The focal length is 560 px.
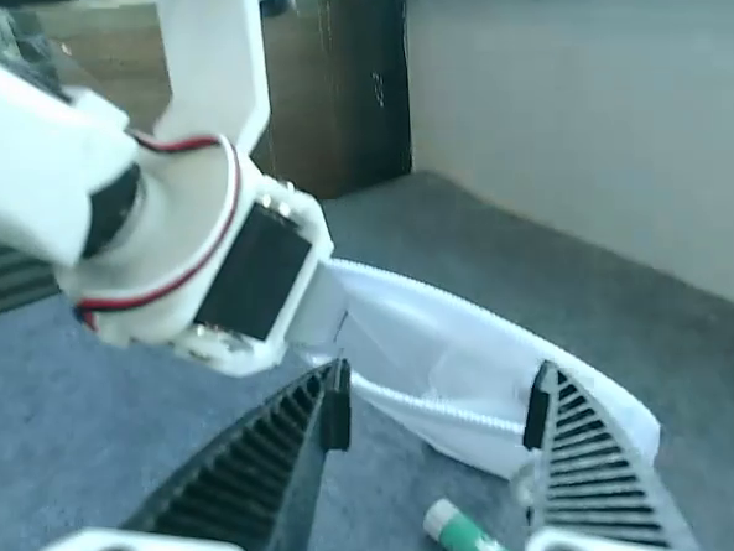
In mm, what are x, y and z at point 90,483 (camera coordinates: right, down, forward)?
(-172, 130, 358)

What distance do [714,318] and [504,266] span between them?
0.18m

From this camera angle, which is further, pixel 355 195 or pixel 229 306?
pixel 355 195

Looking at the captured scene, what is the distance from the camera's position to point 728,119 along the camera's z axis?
41.0 cm

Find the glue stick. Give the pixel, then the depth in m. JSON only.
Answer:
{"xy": [466, 535], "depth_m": 0.281}

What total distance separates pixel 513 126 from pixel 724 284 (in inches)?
10.24

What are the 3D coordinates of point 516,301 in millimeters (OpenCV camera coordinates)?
(128, 22, 473)

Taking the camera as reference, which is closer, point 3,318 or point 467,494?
point 467,494

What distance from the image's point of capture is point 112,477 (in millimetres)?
360

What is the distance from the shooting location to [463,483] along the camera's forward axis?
32.7cm

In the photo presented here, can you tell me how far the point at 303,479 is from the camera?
0.327ft

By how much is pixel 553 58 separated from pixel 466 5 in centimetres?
12.5

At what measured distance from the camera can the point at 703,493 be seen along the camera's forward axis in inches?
11.98

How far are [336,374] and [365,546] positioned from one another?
21.7cm

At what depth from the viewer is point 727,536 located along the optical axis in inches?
11.08

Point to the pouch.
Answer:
[457,344]

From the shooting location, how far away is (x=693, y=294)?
0.46 meters

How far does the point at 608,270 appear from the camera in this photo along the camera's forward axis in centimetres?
49.8
